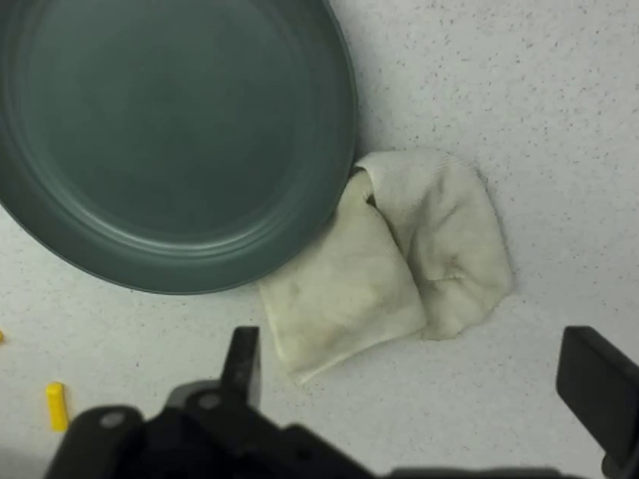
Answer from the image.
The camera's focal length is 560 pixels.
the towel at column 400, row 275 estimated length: 176mm
